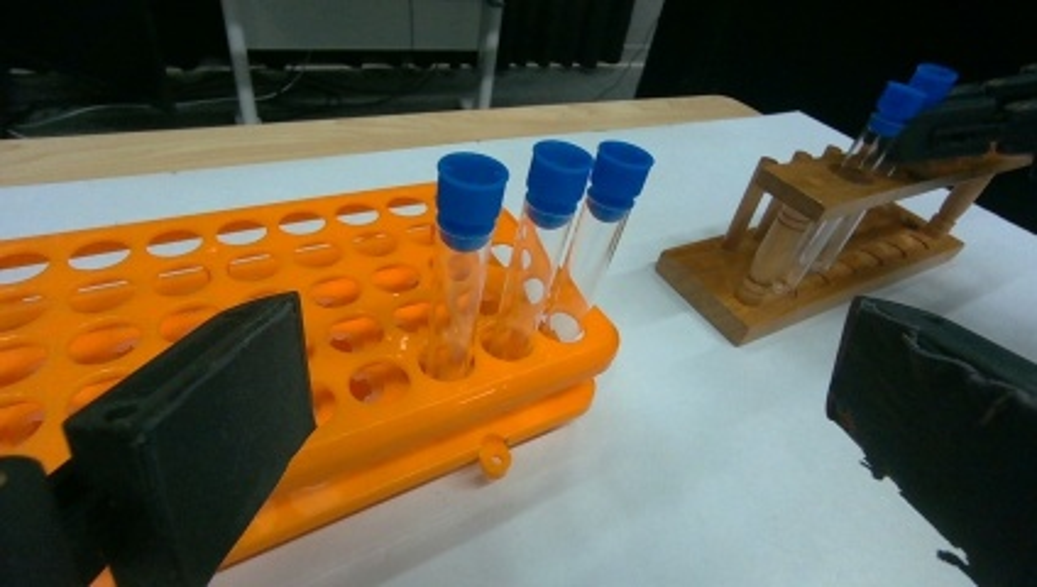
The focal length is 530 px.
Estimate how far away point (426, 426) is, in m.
0.160
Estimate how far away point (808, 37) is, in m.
1.063
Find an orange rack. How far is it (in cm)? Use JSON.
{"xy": [108, 289], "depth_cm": 17.3}
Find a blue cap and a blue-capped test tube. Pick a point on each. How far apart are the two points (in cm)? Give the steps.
Blue cap: pixel (473, 174), depth ≈ 12.4 cm
Blue-capped test tube: pixel (624, 162), depth ≈ 14.7 cm
Difference across the image ≈ 4.1 cm
Depth difference = 14.7 - 12.4 = 2.3 cm
Total distance = sqrt(difference across the image^2 + depth difference^2) = sqrt(4.1^2 + 2.3^2) = 4.7 cm
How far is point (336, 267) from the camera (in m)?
0.197
